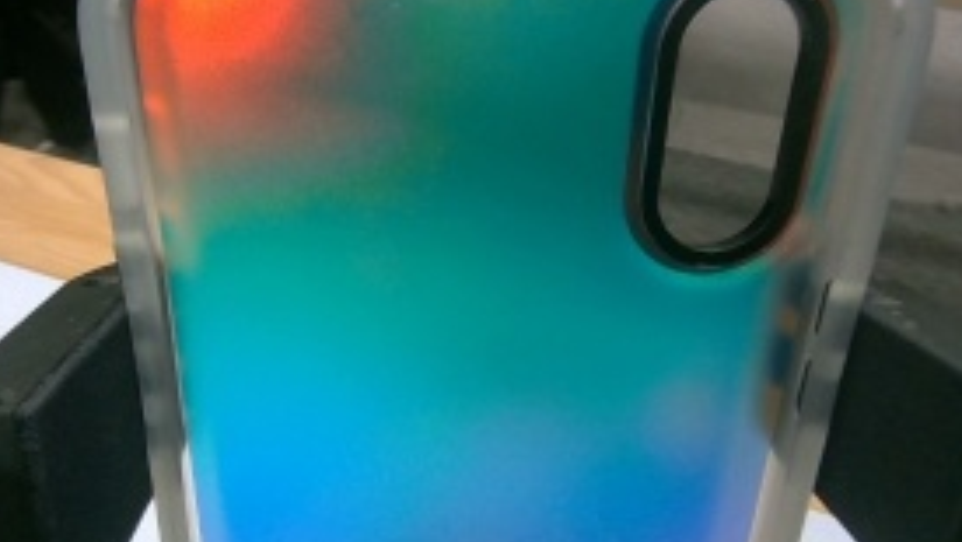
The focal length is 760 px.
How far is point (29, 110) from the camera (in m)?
1.548
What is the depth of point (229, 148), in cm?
8.1
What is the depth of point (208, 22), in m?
0.076
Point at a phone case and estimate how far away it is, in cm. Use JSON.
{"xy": [494, 389], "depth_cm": 9.1}
